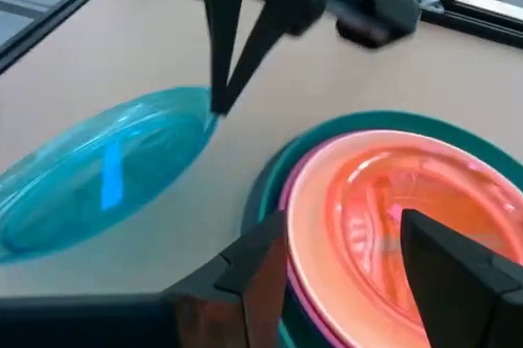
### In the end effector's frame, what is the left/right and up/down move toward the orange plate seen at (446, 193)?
Right by 3.6 inches / down by 1.9 inches

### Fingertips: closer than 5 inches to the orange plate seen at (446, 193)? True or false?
False

